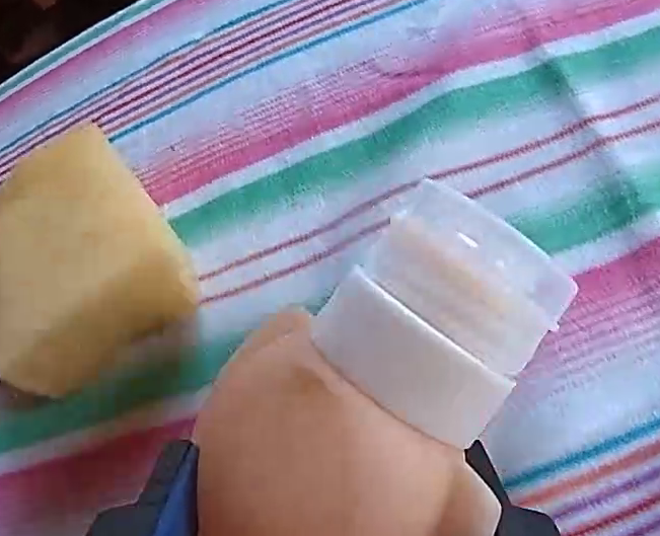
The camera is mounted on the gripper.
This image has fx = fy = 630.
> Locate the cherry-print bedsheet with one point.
There isn't a cherry-print bedsheet in this view.
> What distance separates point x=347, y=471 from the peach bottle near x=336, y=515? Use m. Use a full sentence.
The segment joining point x=347, y=471 and the peach bottle near x=336, y=515 has a length of 0.007 metres.
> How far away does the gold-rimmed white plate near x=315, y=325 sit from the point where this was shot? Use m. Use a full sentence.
I can't see the gold-rimmed white plate here.
